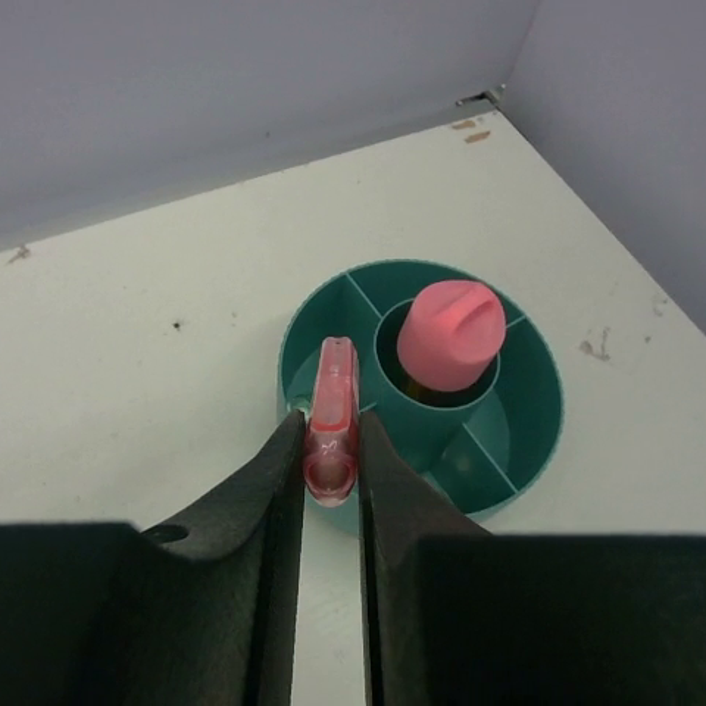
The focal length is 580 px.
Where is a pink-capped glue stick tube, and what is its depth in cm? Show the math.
Location: (330, 464)
Edge pixels: (308, 421), (355, 422)
Size in the image = √((355 - 308)² + (422 - 421)²) = 47 px
Physical size ≈ 1.1 cm
Depth = focal length · physical size / size in the image = 580 · 1.1 / 47 = 13.6 cm
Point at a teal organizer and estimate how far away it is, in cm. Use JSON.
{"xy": [480, 447], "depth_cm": 27.8}
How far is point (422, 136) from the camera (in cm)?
53.0
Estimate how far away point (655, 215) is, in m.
0.501
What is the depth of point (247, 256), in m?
0.431
